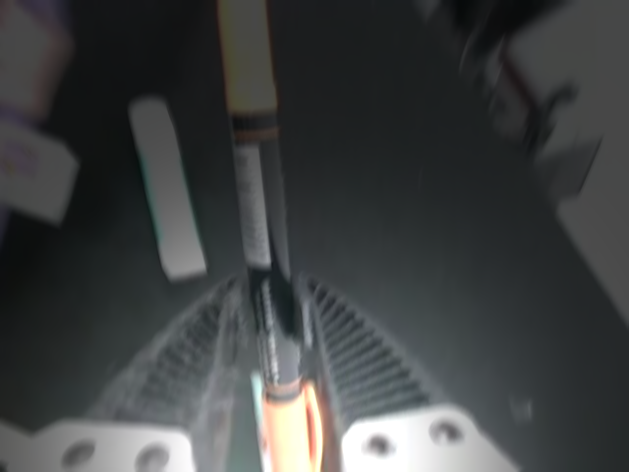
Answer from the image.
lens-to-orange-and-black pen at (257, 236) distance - 0.123 m
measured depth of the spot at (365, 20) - 0.345 m
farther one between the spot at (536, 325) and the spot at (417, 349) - The spot at (536, 325)
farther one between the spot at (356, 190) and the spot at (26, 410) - The spot at (356, 190)
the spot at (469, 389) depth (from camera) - 0.306 m
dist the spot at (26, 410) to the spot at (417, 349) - 0.220 m
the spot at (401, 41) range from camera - 0.358 m
